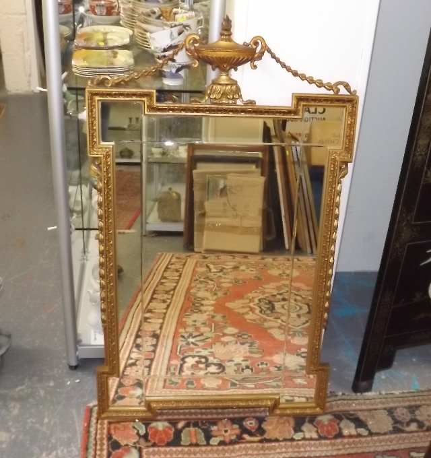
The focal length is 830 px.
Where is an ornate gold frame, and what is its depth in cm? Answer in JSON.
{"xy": [108, 246], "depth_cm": 239.5}
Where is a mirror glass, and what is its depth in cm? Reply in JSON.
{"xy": [216, 250], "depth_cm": 249.6}
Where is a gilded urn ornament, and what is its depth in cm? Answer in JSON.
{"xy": [225, 62], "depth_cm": 225.5}
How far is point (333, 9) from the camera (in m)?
2.45
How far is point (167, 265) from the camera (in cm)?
248.6
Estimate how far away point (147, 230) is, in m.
2.43
